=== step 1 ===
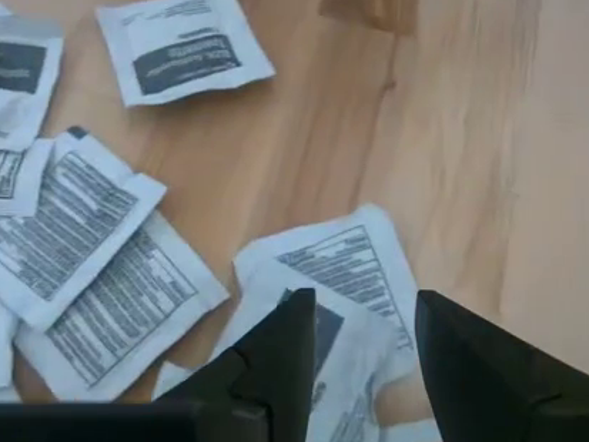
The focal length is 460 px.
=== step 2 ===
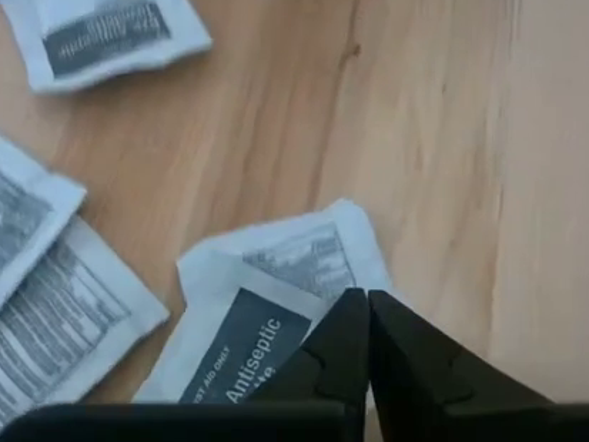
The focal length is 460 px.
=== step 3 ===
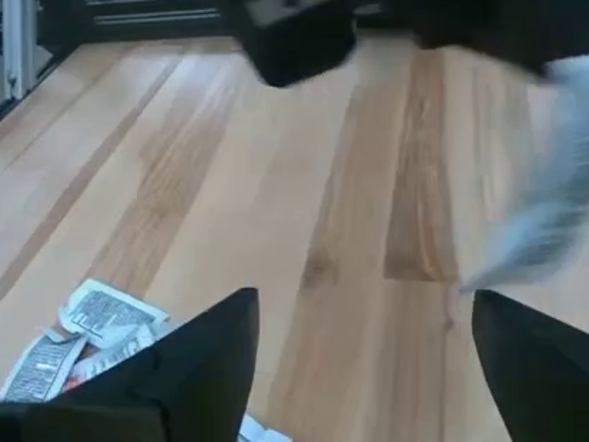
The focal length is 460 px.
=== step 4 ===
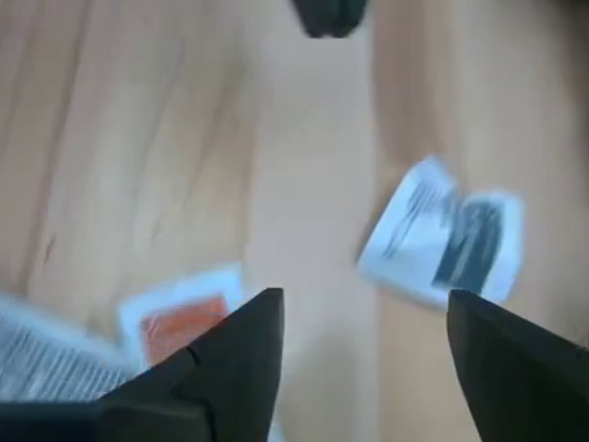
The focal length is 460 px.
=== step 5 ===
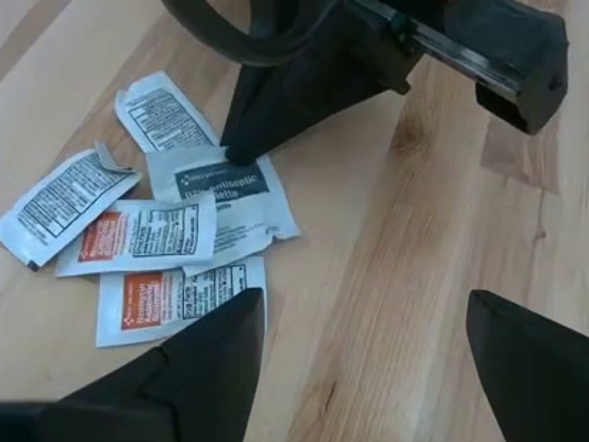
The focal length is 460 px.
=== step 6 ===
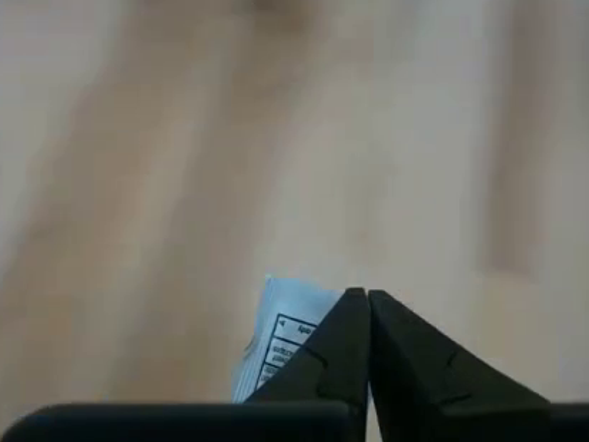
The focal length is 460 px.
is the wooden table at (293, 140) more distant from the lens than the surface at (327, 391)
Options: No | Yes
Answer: Yes
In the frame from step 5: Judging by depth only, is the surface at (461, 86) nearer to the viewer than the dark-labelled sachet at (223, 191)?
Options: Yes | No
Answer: No
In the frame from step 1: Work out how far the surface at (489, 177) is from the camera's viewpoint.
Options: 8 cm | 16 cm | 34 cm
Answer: 16 cm
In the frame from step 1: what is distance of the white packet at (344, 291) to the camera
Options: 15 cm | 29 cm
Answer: 15 cm
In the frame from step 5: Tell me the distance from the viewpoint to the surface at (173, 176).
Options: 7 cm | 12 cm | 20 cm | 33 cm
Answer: 20 cm
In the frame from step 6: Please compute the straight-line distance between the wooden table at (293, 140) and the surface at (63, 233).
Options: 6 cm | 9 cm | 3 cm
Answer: 9 cm
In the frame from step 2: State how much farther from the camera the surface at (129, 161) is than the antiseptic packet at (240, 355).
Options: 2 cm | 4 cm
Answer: 2 cm
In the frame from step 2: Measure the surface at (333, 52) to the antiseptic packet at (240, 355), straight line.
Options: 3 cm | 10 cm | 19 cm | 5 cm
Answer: 10 cm
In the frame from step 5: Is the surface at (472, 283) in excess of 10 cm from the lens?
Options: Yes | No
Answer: Yes
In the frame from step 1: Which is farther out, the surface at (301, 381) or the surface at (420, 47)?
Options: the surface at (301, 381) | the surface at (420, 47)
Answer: the surface at (420, 47)
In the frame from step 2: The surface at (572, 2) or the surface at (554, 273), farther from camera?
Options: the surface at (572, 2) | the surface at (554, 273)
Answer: the surface at (572, 2)
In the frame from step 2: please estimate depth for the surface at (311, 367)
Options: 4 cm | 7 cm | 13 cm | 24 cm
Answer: 7 cm
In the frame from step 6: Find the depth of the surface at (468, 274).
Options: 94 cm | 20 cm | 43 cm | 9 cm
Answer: 20 cm
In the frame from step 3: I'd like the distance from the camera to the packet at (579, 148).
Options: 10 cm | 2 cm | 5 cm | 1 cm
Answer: 10 cm
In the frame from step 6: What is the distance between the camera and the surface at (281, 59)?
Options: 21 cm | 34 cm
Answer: 21 cm
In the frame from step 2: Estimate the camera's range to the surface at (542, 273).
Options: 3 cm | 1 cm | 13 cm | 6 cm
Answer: 13 cm
